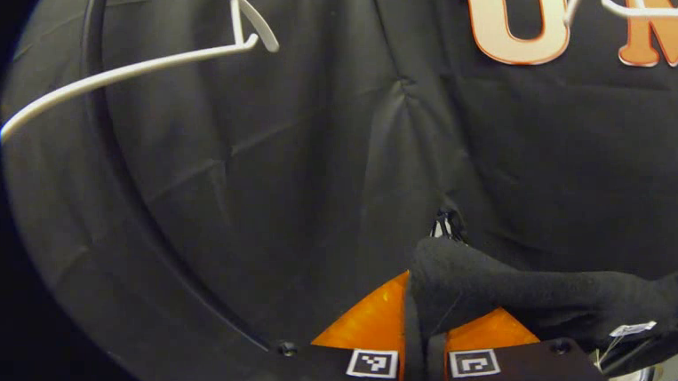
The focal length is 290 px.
Is the point at (522, 237) or the point at (554, 226) the nearer one? Answer in a sentence. Answer: Of the point at (522, 237) and the point at (554, 226), the shallower in depth is the point at (554, 226).
Of the point at (470, 166) and the point at (444, 38), which has the smaller depth? Answer in a sentence. Answer: Of the point at (470, 166) and the point at (444, 38), nearest the camera position is the point at (444, 38).
Estimate the camera's range to the point at (341, 304). Use cm. Answer in a sentence. Answer: The estimated depth of the point at (341, 304) from the camera is 85.4 centimeters.
